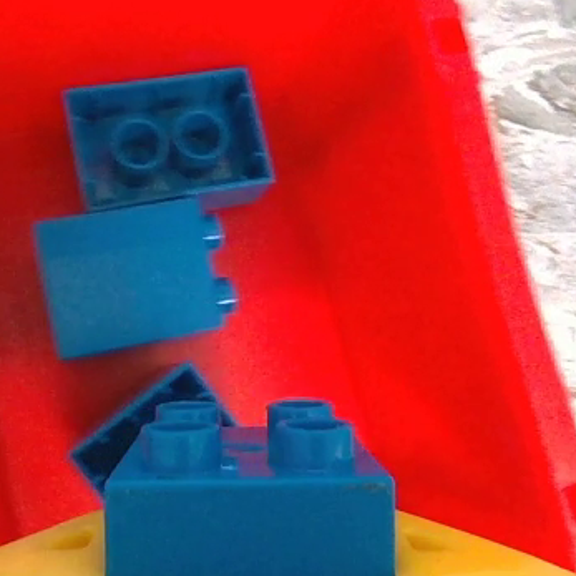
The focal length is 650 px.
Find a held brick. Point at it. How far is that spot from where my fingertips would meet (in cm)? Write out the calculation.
Where the fingertips would meet: pixel (246, 549), depth: about 9.3 cm
Held brick: pixel (246, 543), depth: about 6.8 cm
Forward = object depth - fingertip depth = 6.8 - 9.3 = -2.5 cm
Right of the fingertips: about 0.0 cm
Down from the fingertips: about -1.0 cm
Straight-line distance = sqrt(forward^2 + right^2 + down^2) = sqrt((-2.5)^2 + 0.0^2 + (-1.0)^2) = 2.7 cm
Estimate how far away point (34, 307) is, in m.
0.171
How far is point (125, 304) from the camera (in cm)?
14.6
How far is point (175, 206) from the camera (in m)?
0.152
